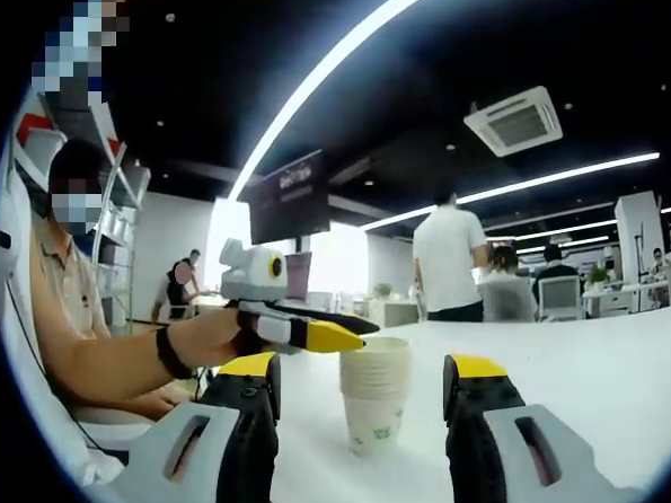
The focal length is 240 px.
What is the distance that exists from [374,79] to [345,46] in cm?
66.7

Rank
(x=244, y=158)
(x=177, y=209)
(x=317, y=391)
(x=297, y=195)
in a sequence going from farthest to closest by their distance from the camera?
(x=177, y=209), (x=244, y=158), (x=297, y=195), (x=317, y=391)

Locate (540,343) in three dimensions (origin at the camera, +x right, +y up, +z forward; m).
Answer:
(0.613, -0.287, 0.484)

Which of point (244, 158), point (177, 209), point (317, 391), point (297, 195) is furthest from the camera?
point (177, 209)

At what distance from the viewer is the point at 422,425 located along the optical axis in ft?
0.798

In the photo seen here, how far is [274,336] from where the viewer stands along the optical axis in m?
0.216

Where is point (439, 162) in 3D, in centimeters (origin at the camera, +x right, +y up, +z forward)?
(150.8, 131.6, 311.7)

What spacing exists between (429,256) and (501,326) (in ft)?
2.420

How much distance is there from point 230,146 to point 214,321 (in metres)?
3.544

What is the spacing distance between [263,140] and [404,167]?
211.7 centimetres

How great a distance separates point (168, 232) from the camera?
4034 millimetres

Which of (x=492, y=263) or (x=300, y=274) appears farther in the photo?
(x=492, y=263)

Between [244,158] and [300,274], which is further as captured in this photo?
[244,158]

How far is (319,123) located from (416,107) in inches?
46.47

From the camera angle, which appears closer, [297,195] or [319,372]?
[319,372]

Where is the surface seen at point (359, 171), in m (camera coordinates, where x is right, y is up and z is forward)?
(0.368, 1.284, 3.697)

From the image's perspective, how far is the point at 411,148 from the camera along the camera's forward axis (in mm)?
2917

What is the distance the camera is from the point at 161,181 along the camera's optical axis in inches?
149.19

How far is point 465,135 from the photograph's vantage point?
2.411 meters

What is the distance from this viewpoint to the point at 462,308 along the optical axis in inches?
51.42

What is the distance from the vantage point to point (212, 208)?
4705mm

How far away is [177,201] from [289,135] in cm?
309.5

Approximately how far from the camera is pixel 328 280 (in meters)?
5.700
